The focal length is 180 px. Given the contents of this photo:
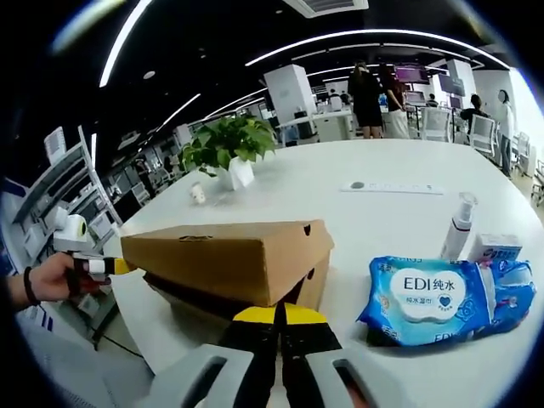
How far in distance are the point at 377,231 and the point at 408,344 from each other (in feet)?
0.730

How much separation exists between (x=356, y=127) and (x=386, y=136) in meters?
0.528

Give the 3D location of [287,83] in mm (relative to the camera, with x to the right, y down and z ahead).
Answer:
(257, -4076, 4292)

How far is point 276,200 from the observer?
528 millimetres

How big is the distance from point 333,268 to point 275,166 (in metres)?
0.663

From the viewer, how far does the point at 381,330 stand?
0.136 m

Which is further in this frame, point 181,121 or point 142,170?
point 181,121

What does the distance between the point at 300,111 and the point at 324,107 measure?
73.9 cm

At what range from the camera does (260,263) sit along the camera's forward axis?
0.088 meters

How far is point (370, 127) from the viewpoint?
2.173 metres

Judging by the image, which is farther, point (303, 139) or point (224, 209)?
point (303, 139)

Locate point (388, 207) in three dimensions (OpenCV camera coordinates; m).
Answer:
(0.243, -0.025, 0.346)

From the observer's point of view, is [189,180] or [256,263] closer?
[256,263]

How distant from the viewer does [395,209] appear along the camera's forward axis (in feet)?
1.095

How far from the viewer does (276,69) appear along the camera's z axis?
408.7 centimetres

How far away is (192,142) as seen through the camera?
58.2 centimetres

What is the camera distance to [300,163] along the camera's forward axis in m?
0.765
